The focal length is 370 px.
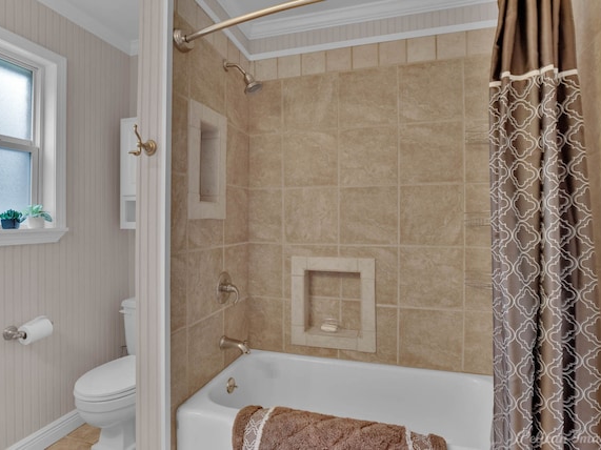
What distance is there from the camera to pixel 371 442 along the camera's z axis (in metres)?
1.19

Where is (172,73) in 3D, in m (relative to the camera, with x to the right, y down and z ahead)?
(-0.48, -0.57, 1.36)

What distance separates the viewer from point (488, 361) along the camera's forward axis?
6.00 ft

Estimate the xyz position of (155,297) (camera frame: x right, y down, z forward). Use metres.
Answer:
(-0.54, 0.27, 1.35)

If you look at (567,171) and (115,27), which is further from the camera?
(115,27)

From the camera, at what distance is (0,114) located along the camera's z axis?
6.75ft

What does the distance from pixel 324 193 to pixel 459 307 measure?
0.92 meters

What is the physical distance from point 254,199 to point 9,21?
1.61 m

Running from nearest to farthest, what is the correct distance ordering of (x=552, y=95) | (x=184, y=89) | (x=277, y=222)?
(x=552, y=95), (x=184, y=89), (x=277, y=222)

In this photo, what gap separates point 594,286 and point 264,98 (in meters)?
1.79

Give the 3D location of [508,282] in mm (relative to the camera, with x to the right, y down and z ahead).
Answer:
(591, 163, 1045)

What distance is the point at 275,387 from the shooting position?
2.00m

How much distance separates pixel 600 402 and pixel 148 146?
5.22ft

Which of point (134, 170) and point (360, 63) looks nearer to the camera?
point (360, 63)

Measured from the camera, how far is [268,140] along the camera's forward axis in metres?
2.15

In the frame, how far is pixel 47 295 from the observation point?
84.4 inches

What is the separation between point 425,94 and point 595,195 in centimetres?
105

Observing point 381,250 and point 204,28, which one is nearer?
point 204,28

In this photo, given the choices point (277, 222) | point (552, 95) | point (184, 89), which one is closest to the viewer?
point (552, 95)

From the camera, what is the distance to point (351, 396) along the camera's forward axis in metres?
1.93

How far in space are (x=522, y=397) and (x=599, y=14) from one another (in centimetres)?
106

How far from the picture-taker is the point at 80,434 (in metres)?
2.24

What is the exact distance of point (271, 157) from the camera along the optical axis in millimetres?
2148
